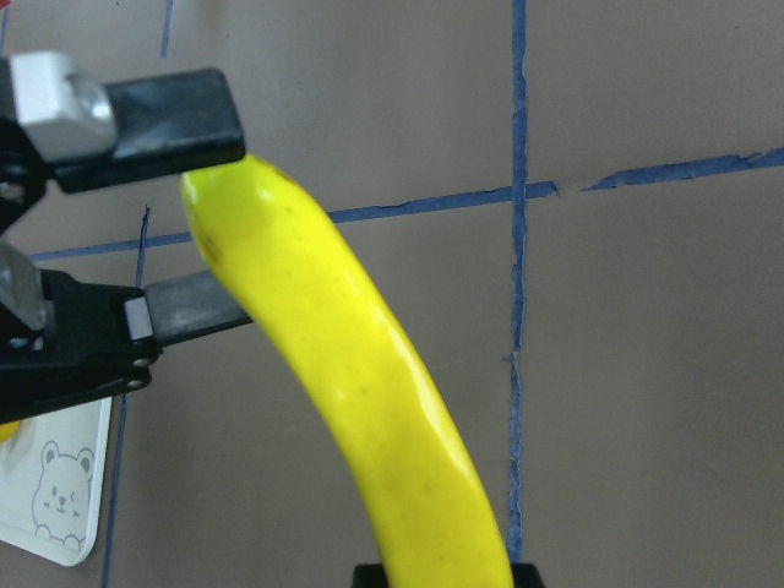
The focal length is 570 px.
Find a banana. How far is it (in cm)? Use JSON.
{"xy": [267, 241], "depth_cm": 11.3}
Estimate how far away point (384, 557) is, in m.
0.109
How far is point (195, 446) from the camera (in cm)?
50.0
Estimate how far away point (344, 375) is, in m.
0.109
